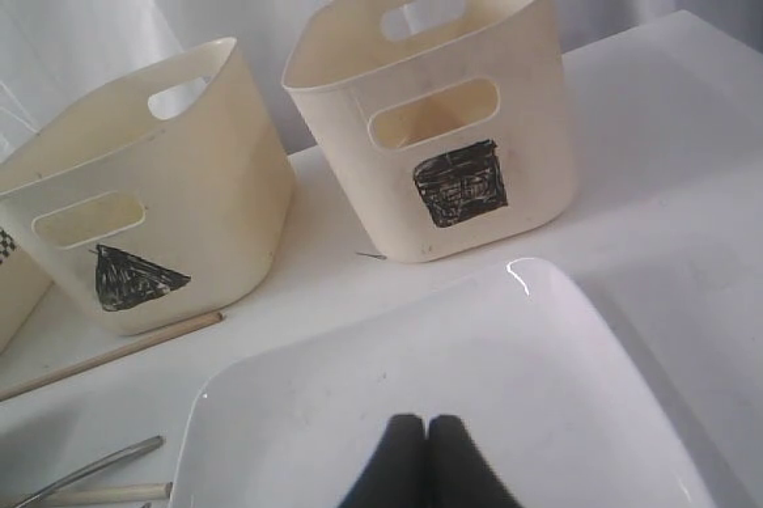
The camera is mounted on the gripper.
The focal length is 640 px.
<question>If the gripper swept sideways toward the wooden chopstick near 196,324, which of its sides, left or right, would the gripper reach last, as seen from the camera?
A. right
B. left</question>
<answer>B. left</answer>
<question>Gust hitting the wooden chopstick near 196,324 on its centre-facing side: would it move left or right in the photo?
A. left
B. right</question>
<answer>A. left</answer>
